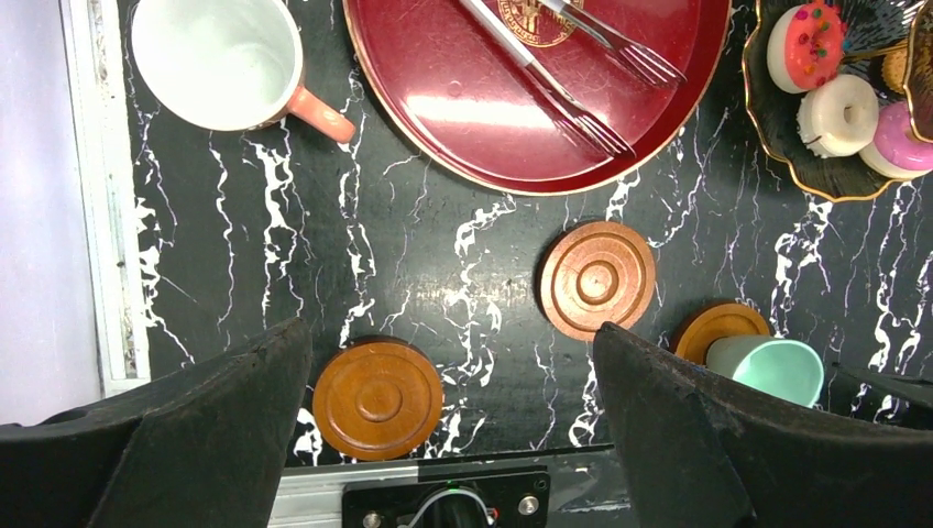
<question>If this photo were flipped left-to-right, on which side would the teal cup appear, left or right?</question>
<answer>left</answer>
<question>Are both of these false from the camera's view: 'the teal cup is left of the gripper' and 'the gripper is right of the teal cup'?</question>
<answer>yes</answer>
